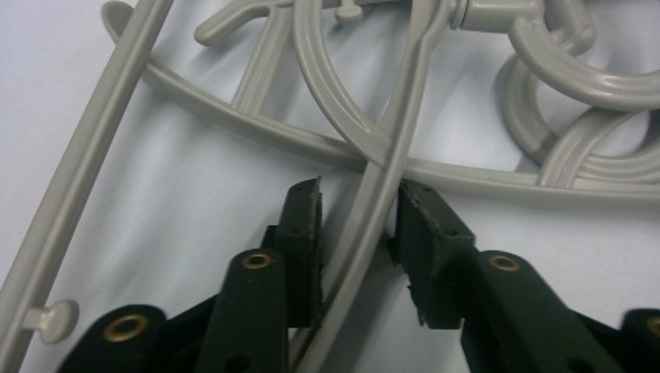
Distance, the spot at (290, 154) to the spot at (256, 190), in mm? 18 mm
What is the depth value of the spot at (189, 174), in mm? 128 mm
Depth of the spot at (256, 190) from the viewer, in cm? 12.3 cm
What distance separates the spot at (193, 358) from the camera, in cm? 6.1 cm
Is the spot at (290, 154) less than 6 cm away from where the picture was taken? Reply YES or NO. NO
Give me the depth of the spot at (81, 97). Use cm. 14.8 cm
